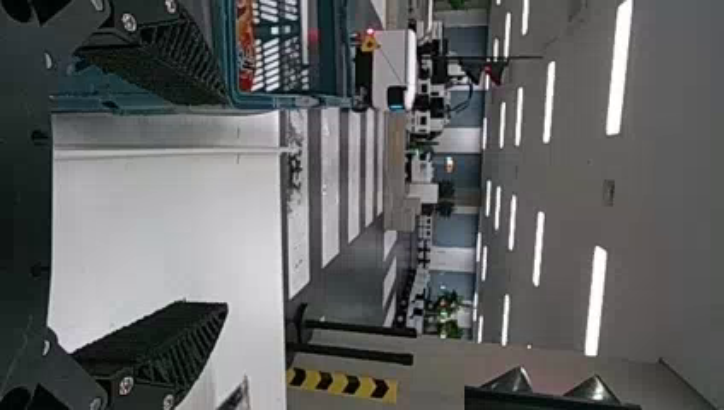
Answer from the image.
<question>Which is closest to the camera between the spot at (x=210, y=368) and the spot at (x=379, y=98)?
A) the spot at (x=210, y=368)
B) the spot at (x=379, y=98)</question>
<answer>A</answer>
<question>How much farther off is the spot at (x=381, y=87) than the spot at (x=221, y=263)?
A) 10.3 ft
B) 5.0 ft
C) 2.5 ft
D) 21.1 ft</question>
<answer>A</answer>
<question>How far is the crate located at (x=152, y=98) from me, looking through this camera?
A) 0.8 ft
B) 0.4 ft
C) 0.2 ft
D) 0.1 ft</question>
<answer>A</answer>
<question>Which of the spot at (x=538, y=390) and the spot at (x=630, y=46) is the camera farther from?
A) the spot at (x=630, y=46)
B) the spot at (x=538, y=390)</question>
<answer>A</answer>
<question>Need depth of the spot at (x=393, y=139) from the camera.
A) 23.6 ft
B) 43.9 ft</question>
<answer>A</answer>
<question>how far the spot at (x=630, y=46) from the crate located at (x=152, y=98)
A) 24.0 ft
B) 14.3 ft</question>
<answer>B</answer>
